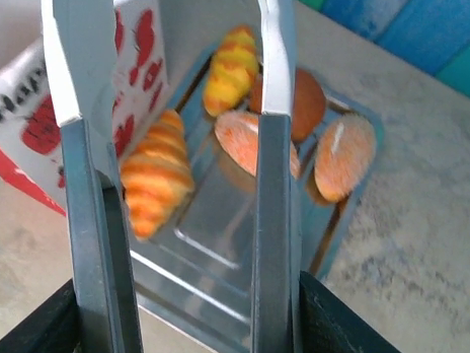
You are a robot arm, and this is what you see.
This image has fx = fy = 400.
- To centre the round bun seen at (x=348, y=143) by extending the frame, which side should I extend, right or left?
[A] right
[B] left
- A
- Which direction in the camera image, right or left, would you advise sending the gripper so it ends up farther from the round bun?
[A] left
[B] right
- A
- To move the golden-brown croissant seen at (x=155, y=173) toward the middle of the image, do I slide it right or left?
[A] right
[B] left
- A
